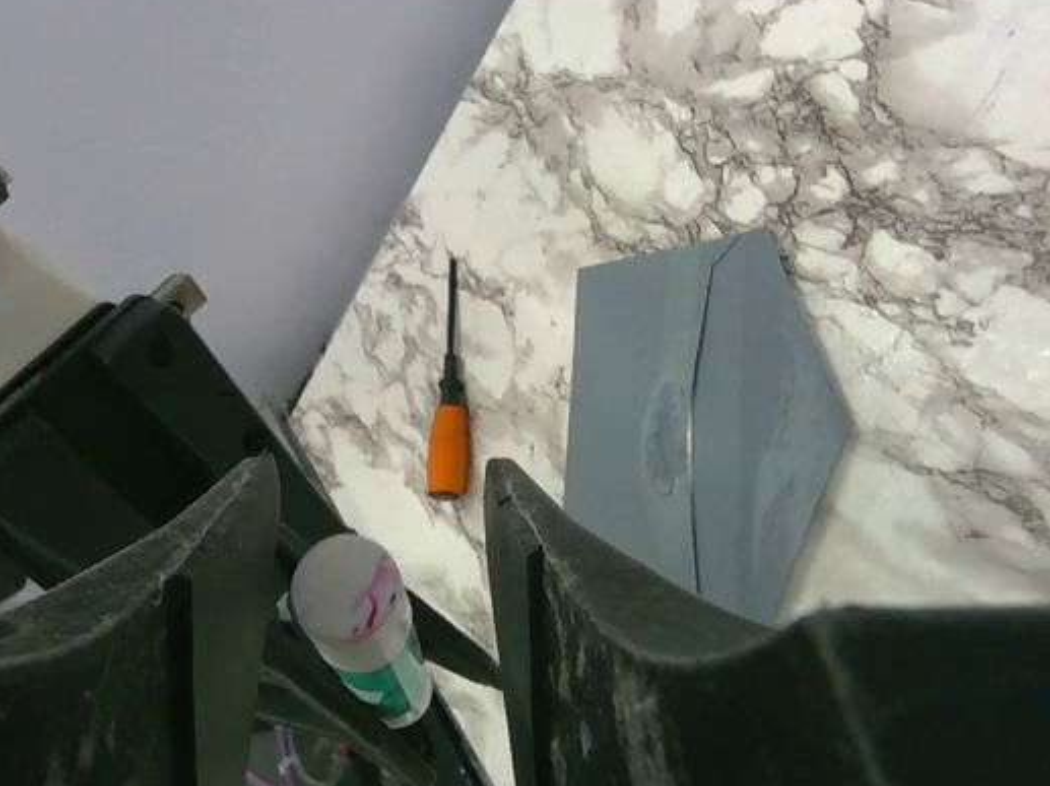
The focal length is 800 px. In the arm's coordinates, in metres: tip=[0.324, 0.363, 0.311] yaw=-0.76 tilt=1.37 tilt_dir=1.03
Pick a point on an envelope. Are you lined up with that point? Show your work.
Envelope: pixel (709, 433)
Going straight down, the gripper lands at: (923, 594)
Error right in the image ≈ -0.081 m
Error up in the image ≈ 0.091 m
Image right, in the arm's axes = (cos(yaw), sin(yaw)) = (cos(-0.76), sin(-0.76)) = (0.725, -0.689)
Image up, in the arm's axes = (-sin(yaw), cos(yaw)) = (0.689, 0.725)
Move = error right × image right + error up × image up = -0.081 × (0.725, -0.689) + 0.091 × (0.689, 0.725) = (0.004, 0.122) m
Goal = tip + move = (0.324, 0.363) + (0.004, 0.122) = (0.328, 0.485) m
Length of the move = √(0.004² + 0.122²) = 0.122 m
Lined up (within 0.02 m)? 0.122 ≥ 0.02, so no
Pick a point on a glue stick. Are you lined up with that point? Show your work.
Glue stick: pixel (352, 608)
Going straight down, the gripper lands at: (923, 594)
Error right in the image ≈ -0.003 m
Error up in the image ≈ -0.024 m
Image right, in the arm's axes = (cos(yaw), sin(yaw)) = (cos(-0.76), sin(-0.76)) = (0.725, -0.689)
Image up, in the arm's axes = (-sin(yaw), cos(yaw)) = (0.689, 0.725)
Move = error right × image right + error up × image up = -0.003 × (0.725, -0.689) + (-0.024) × (0.689, 0.725) = (-0.019, -0.015) m
Goal = tip + move = (0.324, 0.363) + (-0.019, -0.015) = (0.305, 0.348) m
Length of the move = √((-0.019)² + (-0.015)²) = 0.024 m
Lined up (within 0.02 m)? 0.024 ≥ 0.02, so no
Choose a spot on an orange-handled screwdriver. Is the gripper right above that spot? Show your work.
Orange-handled screwdriver: pixel (451, 425)
Going straight down, the gripper lands at: (923, 594)
Error right in the image ≈ -0.260 m
Error up in the image ≈ 0.141 m
Image right, in the arm's axes = (cos(yaw), sin(yaw)) = (cos(-0.76), sin(-0.76)) = (0.725, -0.689)
Image up, in the arm's axes = (-sin(yaw), cos(yaw)) = (0.689, 0.725)
Move = error right × image right + error up × image up = -0.260 × (0.725, -0.689) + 0.141 × (0.689, 0.725) = (-0.091, 0.281) m
Goal = tip + move = (0.324, 0.363) + (-0.091, 0.281) = (0.233, 0.644) m
Length of the move = √((-0.091)² + 0.281²) = 0.295 m
Lined up (within 0.02 m)? 0.295 ≥ 0.02, so no
